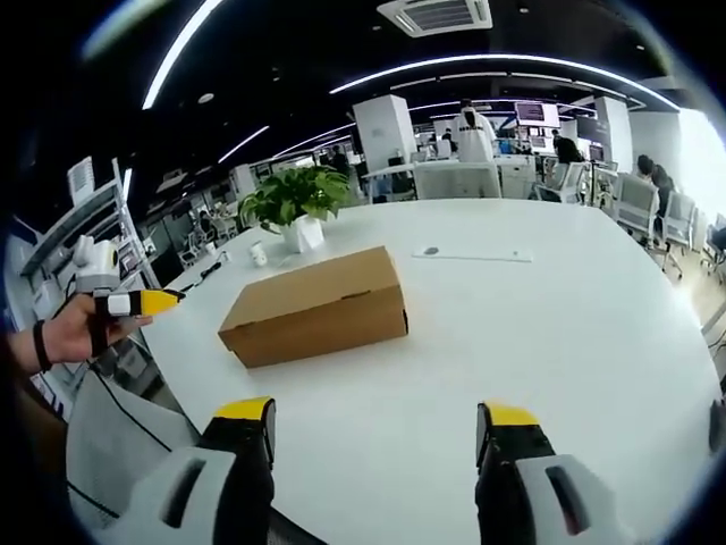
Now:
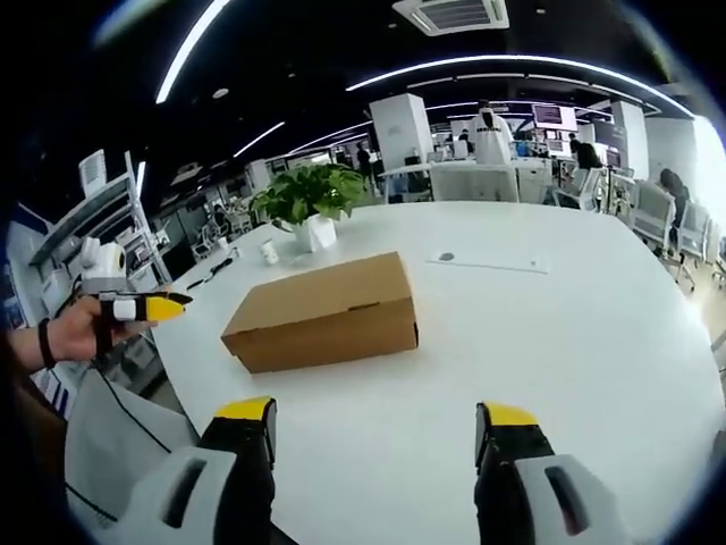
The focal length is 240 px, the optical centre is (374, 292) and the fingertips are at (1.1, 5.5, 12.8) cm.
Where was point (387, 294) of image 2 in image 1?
[377, 283]
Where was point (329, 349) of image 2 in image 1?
[323, 339]
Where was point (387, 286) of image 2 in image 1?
[376, 277]
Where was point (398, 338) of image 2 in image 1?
[388, 327]
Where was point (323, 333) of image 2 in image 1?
[317, 324]
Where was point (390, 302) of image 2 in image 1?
[380, 290]
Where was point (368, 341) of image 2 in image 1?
[359, 330]
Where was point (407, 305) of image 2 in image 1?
[396, 293]
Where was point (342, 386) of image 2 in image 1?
[336, 376]
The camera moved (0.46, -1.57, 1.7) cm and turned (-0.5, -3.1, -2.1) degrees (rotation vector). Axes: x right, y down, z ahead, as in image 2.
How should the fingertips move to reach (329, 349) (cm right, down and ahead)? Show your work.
Same point in image 1: (323, 339)
Lens distortion: small
Without the rotation = (323, 339) rotated by (0.5, 3.1, 2.1) degrees = (335, 335)
Parallax in y = 335 − 349 = -14 px
Pixels from centre = 335 − 292 = 43 px
Depth = (focal length × move down − pixels from centre × move ahead) ÷ parallax = (240 × (-1.57) − 43 × 1.7) ÷ (-14) = (-376.8 − 73.1) ÷ (-14) = -449.9 ÷ (-14) = 32.1 cm
Right of the camera ≈ -6.2 cm
Down from the camera ≈ 7.9 cm
From the fingertips = (right, down, depth) − fingertips = (-6.2, 7.9, 32.1) − (1.1, 5.5, 12.8) = (-7.3, 2.4, 19.3) cm
Between the fingers? no
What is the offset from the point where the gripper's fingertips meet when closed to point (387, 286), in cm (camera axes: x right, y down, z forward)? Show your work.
Same point in image 1: (376, 277)
Lens distortion: small
Without the rotation = (376, 277) rotated by (0.5, 3.1, 2.1) degrees = (390, 275)
Parallax in y = 275 − 286 = -11 px
Pixels from centre = 275 − 292 = -17 px
Depth = (focal length × move down − pixels from centre × move ahead) ÷ parallax = (240 × (-1.57) − (-17) × 1.7) ÷ (-11) = (-376.8 − (-28.9)) ÷ (-11) = -347.9 ÷ (-11) = 31.6 cm
Right of the camera = (x − centre x) × depth ÷ focal length = (387 − 374) × 31.6 ÷ 240 = 1.7 cm
Down from the camera = (y − centre y) × depth ÷ focal length = (286 − 292) × 31.6 ÷ 240 = -0.8 cm
From the fingertips = (right, down, depth) − fingertips = (1.7, -0.8, 31.6) − (1.1, 5.5, 12.8) = (0.6, -6.3, 18.8) cm
Between the fingers? no
